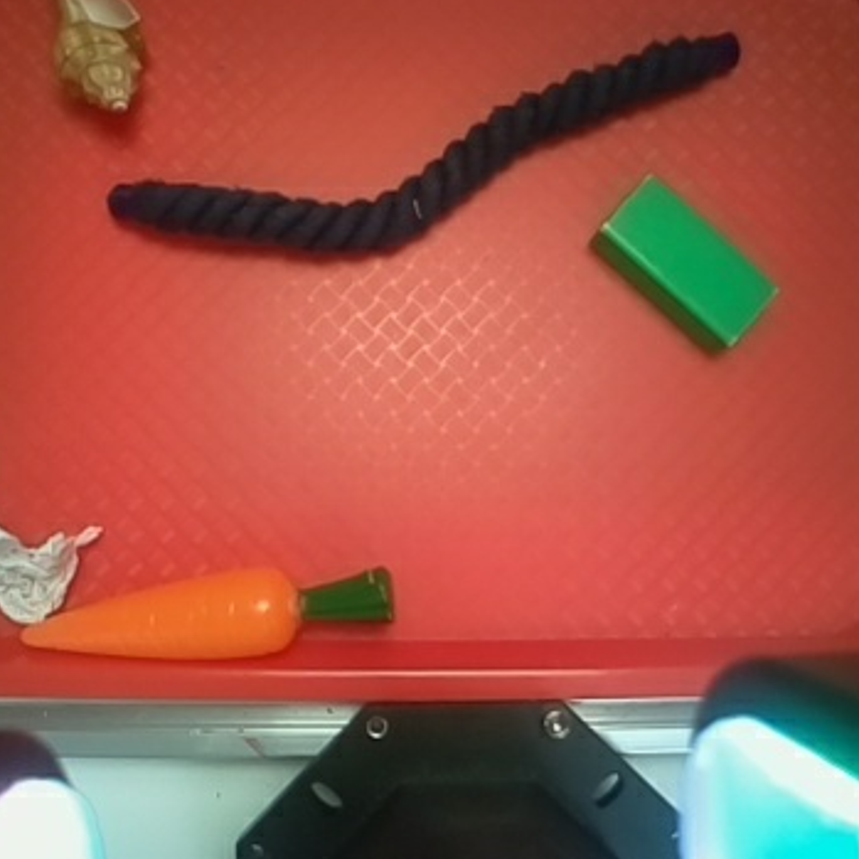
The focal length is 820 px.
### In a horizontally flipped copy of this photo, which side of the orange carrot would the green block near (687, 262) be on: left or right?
left

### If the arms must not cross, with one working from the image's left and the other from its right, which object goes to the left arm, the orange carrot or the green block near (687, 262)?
the orange carrot

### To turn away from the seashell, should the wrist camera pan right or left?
right

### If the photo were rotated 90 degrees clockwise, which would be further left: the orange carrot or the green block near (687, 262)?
the orange carrot

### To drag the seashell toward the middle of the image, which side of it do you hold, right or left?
right

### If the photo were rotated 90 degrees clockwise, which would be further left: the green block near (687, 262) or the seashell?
the green block

